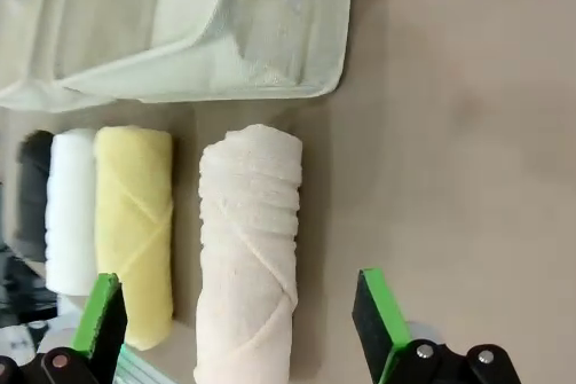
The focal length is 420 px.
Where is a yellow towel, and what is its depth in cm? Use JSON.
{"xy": [134, 155], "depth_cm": 38.7}
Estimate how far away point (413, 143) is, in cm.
26.4
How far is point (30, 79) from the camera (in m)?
0.416
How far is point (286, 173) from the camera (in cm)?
29.4
